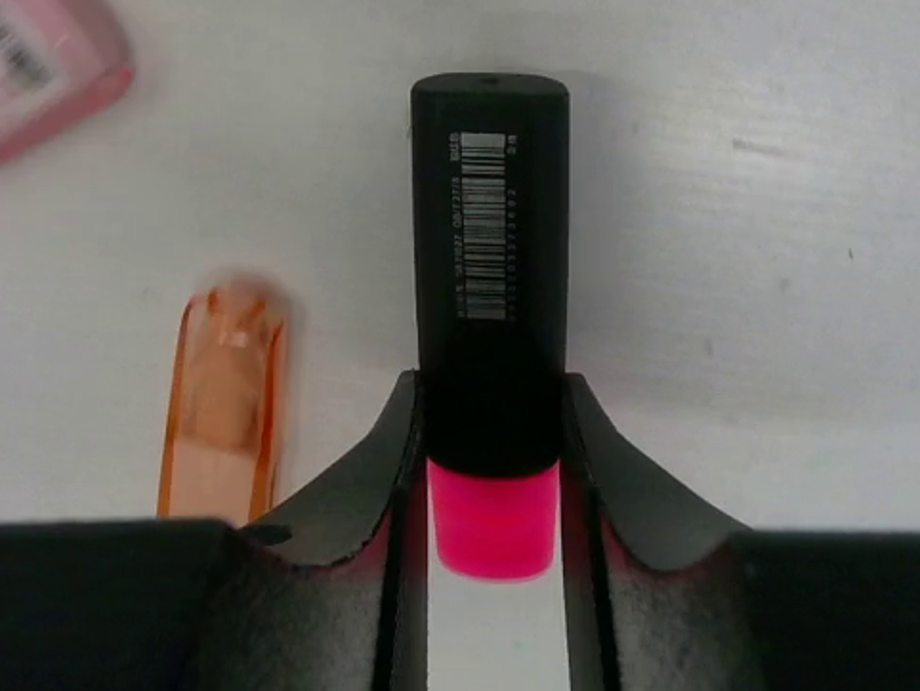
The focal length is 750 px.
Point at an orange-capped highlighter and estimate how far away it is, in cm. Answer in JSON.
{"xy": [230, 376], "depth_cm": 15.7}
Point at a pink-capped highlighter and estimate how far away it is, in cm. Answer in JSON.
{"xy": [21, 52], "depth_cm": 12.3}
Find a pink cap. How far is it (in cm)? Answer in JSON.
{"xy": [497, 523], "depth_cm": 15.3}
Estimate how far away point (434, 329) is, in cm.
13.6
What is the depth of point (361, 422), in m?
0.17
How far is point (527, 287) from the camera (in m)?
0.13
